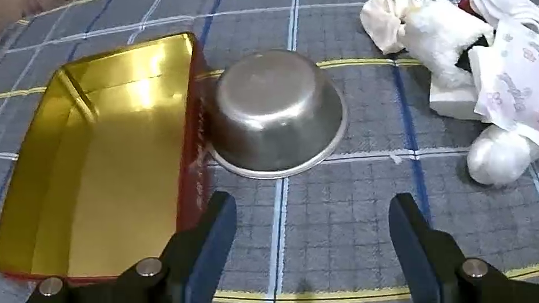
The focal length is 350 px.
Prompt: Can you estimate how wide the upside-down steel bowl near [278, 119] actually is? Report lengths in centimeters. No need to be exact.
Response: 12

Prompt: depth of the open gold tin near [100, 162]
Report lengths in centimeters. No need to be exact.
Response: 29

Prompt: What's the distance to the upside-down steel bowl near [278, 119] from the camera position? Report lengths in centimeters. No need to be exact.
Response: 26

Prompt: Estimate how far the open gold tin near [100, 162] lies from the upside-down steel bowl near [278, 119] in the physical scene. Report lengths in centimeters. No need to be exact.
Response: 18

